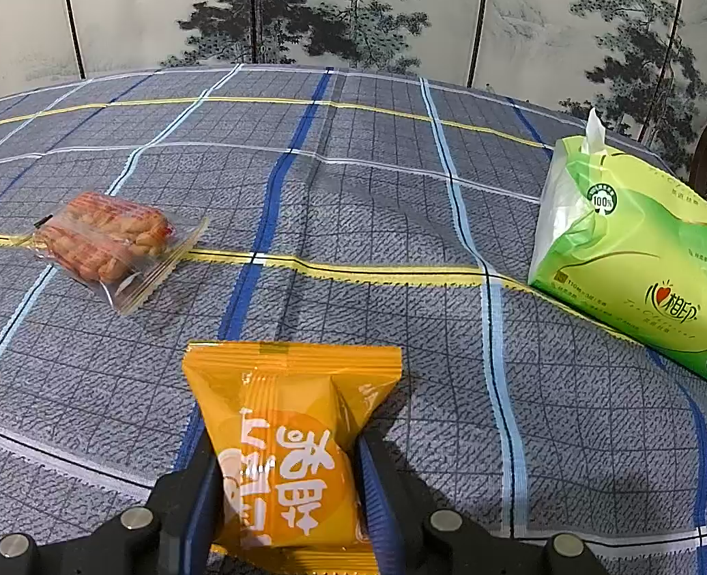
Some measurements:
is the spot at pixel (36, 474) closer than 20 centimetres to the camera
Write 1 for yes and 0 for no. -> 1
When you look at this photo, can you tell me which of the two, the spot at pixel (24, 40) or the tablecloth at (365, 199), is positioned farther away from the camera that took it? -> the spot at pixel (24, 40)
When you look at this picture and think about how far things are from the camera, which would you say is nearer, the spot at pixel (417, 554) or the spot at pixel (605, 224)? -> the spot at pixel (417, 554)
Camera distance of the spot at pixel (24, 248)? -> 17.8 centimetres
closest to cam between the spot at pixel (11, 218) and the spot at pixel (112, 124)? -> the spot at pixel (11, 218)
